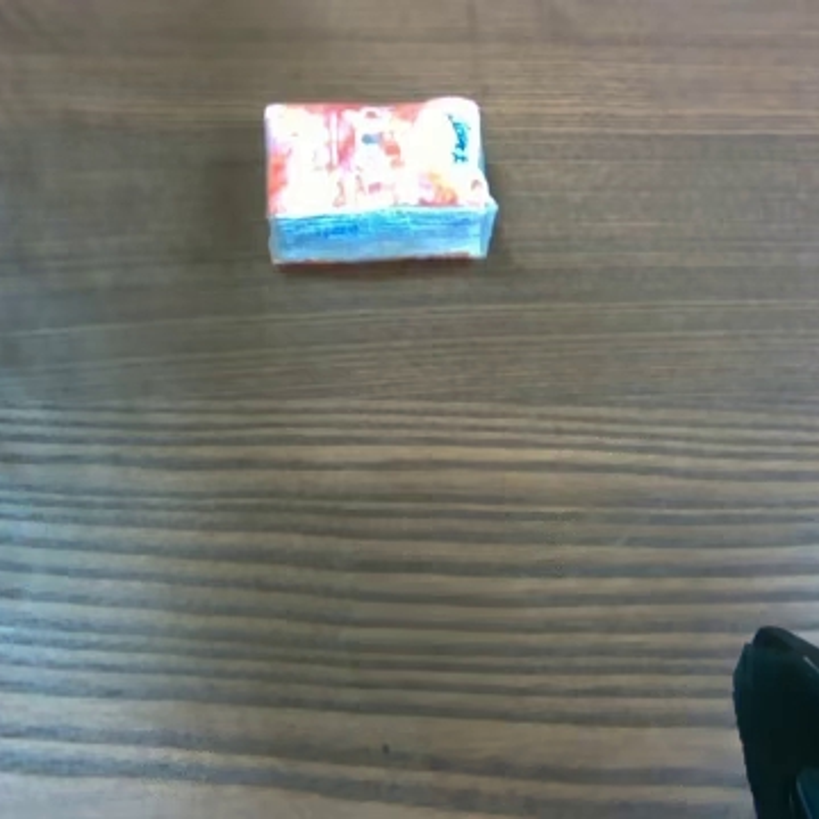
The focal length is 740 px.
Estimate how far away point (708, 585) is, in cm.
21.4
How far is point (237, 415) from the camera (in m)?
0.23
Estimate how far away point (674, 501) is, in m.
0.23
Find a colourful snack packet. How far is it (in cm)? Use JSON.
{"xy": [376, 171], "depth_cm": 23.8}
